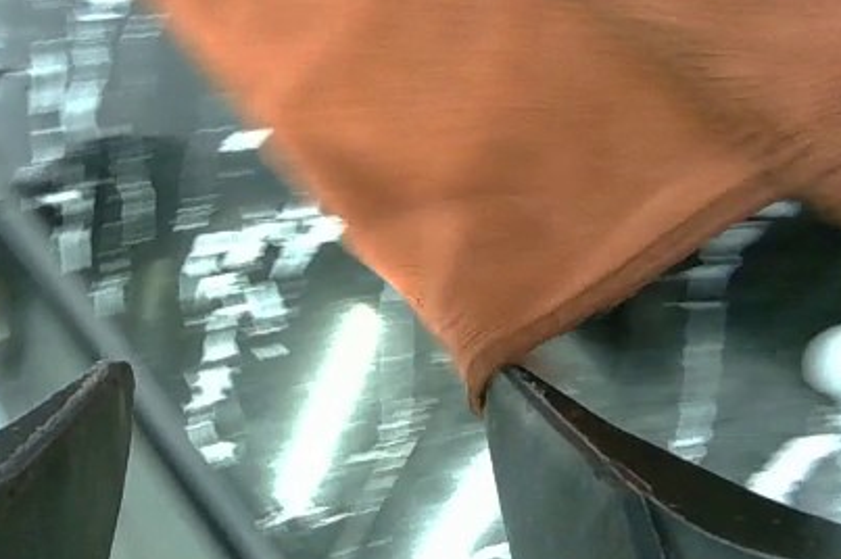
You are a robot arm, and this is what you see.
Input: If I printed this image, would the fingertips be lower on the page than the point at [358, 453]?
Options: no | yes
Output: no
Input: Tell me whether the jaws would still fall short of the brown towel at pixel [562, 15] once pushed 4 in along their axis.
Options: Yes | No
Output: No
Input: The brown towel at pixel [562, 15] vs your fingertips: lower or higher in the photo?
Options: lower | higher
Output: higher
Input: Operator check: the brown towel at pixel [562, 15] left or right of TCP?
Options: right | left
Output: right
